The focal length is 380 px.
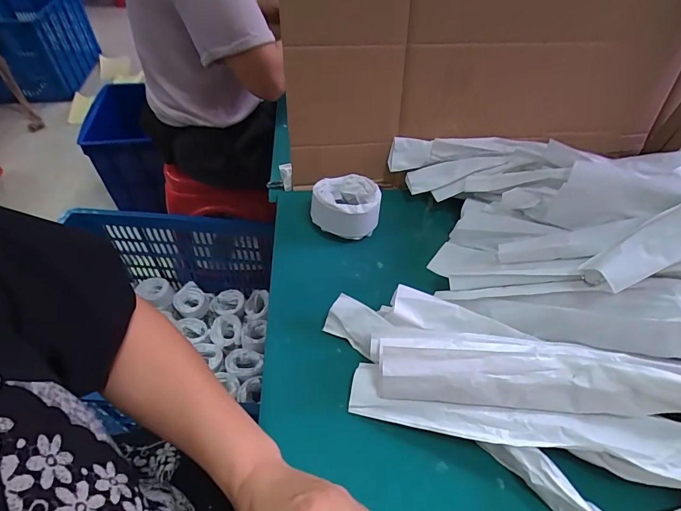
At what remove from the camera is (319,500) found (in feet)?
0.830

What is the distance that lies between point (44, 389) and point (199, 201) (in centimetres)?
93.2

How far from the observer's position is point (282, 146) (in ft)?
2.697

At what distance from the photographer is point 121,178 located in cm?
149.1

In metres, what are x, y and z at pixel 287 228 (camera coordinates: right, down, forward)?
(-0.081, -0.042, 0.575)

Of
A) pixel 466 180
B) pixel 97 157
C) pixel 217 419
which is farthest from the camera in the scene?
pixel 97 157

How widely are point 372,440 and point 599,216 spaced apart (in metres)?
0.344

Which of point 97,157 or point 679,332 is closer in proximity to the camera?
point 679,332

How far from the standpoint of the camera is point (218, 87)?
2.559 feet

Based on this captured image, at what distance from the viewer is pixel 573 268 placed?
1.303 ft

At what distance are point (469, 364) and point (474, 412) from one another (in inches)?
1.84

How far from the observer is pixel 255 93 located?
2.476ft

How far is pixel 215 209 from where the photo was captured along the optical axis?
107.6 cm

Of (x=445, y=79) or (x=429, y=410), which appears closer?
(x=429, y=410)

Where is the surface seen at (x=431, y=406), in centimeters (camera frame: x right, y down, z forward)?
(8.8, 14.6, 36.4)

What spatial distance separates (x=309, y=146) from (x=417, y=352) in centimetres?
36.0

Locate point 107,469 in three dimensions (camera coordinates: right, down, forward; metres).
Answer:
(-0.134, 0.123, 0.216)

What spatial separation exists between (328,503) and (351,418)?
13.4 centimetres

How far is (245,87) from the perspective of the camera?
0.750 metres

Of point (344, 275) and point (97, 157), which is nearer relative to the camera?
point (344, 275)

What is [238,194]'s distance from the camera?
103.6 centimetres

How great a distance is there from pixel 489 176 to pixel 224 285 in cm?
93.0

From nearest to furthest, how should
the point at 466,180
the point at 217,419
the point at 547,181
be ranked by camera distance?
1. the point at 217,419
2. the point at 547,181
3. the point at 466,180
